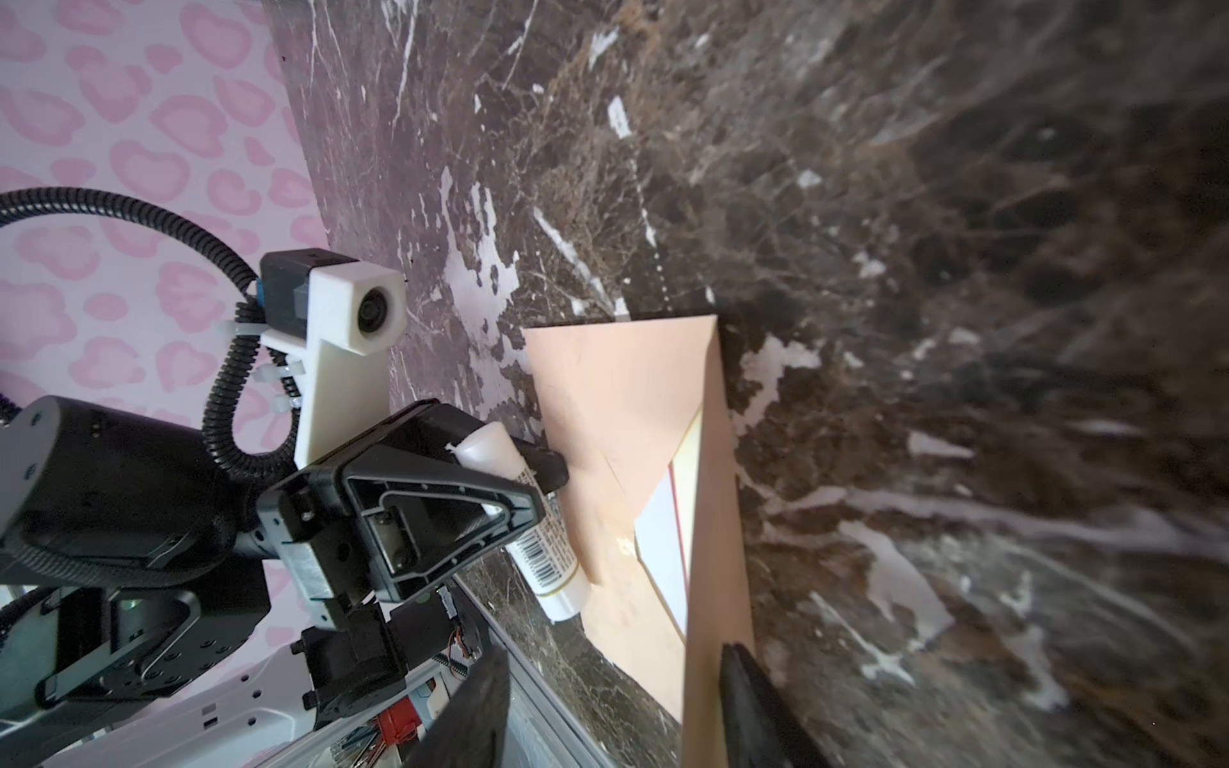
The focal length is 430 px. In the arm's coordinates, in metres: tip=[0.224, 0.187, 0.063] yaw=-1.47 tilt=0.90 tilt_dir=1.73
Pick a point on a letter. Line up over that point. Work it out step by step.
Letter: at (661, 552)
Where the gripper would land: (717, 541)
Gap right in the image: about -0.030 m
Gap up in the image: about -0.038 m
Image right, in the arm's axes = (cos(yaw), sin(yaw)) = (cos(-1.47), sin(-1.47)) = (0.101, -0.995)
Image up, in the arm's axes = (-sin(yaw), cos(yaw)) = (0.995, 0.101)
Move = gap right * image right + gap up * image up = -0.030 * (0.101, -0.995) + (-0.038) * (0.995, 0.101) = (-0.041, 0.026) m
Target = tip + move = (0.224, 0.187) + (-0.041, 0.026) = (0.183, 0.213) m
Length of the move = sqrt((-0.041)^2 + 0.026^2) = 0.049 m
Lined up before the move (within 0.02 m)? 0.049 >= 0.02, so no
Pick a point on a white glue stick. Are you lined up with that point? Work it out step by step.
White glue stick: at (552, 538)
Where the gripper would land: (717, 541)
Gap right in the image: about -0.077 m
Gap up in the image: about -0.060 m
Image right, in the arm's axes = (cos(yaw), sin(yaw)) = (cos(-1.47), sin(-1.47)) = (0.101, -0.995)
Image up, in the arm's axes = (-sin(yaw), cos(yaw)) = (0.995, 0.101)
Move = gap right * image right + gap up * image up = -0.077 * (0.101, -0.995) + (-0.060) * (0.995, 0.101) = (-0.067, 0.071) m
Target = tip + move = (0.224, 0.187) + (-0.067, 0.071) = (0.157, 0.258) m
Length of the move = sqrt((-0.067)^2 + 0.071^2) = 0.098 m
Lined up (within 0.02 m)? 0.098 >= 0.02, so no
